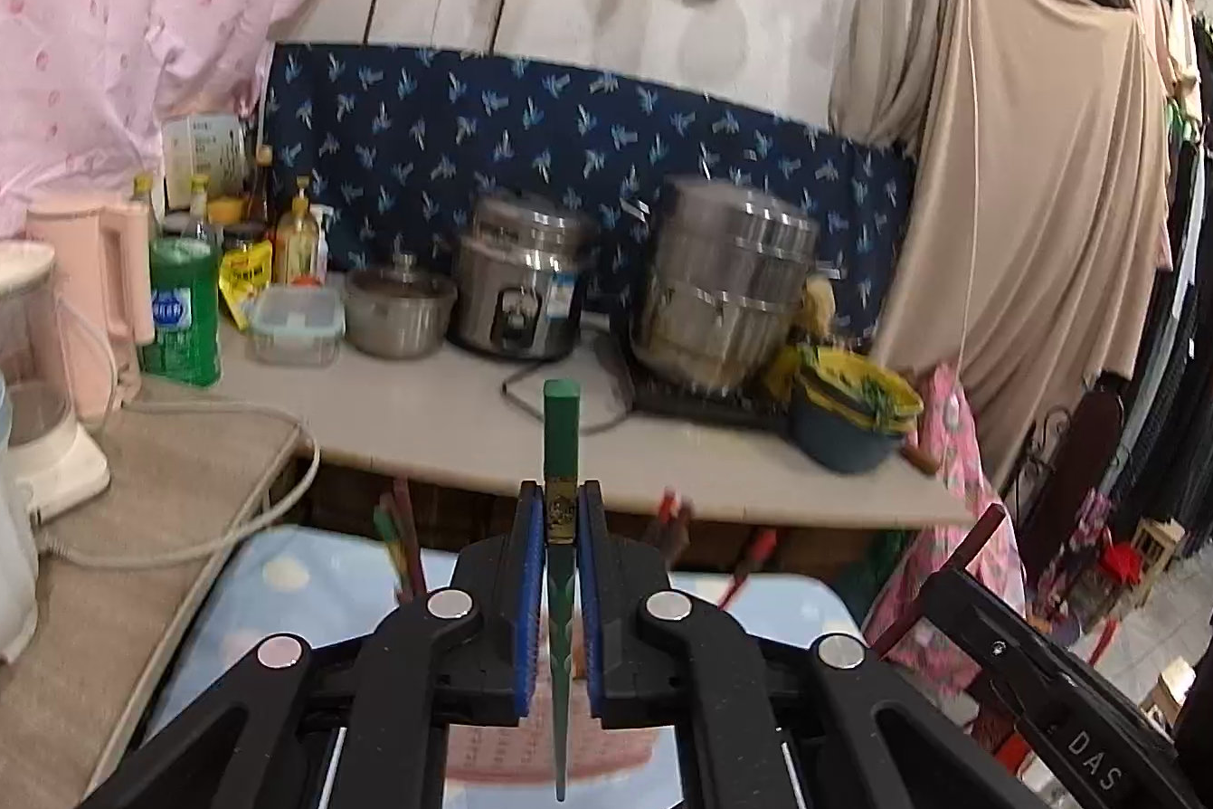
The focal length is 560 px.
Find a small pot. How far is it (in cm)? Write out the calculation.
Location: (400, 309)
Opposite edges: (401, 254), (401, 358)
Size in the image = 358 - 254 = 104 px
Real size ≈ 16.8 cm
Depth = focal length · real size / size in the image = 560 · 16.8 / 104 = 90.5 cm
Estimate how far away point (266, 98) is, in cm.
98.4
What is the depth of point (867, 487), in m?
0.789
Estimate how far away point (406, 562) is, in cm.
28.7
